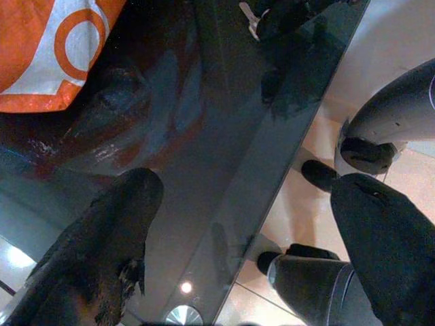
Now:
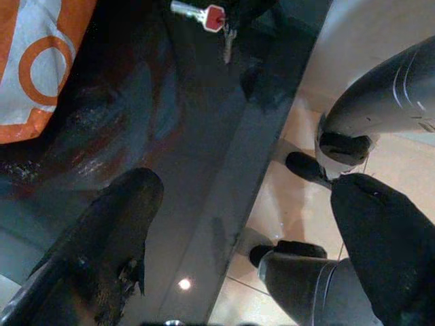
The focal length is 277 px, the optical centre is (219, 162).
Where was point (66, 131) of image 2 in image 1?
[93, 107]
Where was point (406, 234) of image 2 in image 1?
on the gripper
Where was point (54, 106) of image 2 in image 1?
[83, 81]
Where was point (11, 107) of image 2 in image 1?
[43, 75]
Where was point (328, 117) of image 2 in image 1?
[353, 122]
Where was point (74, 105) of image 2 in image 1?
[103, 82]
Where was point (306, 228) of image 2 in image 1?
[317, 237]
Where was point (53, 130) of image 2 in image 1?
[80, 105]
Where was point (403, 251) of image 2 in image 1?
on the gripper
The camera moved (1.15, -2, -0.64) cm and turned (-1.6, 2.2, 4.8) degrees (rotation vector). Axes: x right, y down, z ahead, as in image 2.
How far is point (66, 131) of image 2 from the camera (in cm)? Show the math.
Match in image 1: (93, 107)
Lens distortion: small
Corrected for the turn = (93, 107) rotated by (1.6, -2.2, -4.8) degrees = (75, 109)
Shift in y = 109 - 131 = -22 px
Pixels from centre = 109 - 162 = -53 px
Depth = (focal length × move down - pixels from centre × move ahead) / shift = (277 × (-2) - (-53) × (-0.64)) / (-22) = (-554 - 33.92) / (-22) = -587.92 / (-22) = 26.7 cm
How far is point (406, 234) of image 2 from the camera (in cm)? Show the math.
Match in image 1: it moves with the camera, so can't triangulate
Estimated depth ≈ 6.7 cm
